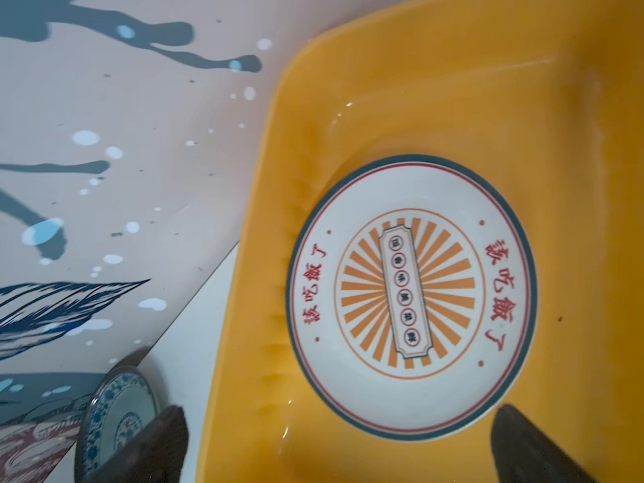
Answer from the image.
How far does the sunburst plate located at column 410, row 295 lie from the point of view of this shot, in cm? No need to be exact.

23 cm.

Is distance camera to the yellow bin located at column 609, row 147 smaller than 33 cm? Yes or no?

Yes.

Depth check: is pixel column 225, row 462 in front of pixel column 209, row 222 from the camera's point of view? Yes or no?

Yes.

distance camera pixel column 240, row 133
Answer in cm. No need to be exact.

31 cm.

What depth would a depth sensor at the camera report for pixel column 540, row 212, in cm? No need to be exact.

21 cm.

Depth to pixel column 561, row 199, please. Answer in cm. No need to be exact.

20 cm.

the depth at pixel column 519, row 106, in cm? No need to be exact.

23 cm.

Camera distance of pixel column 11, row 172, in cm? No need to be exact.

24 cm.

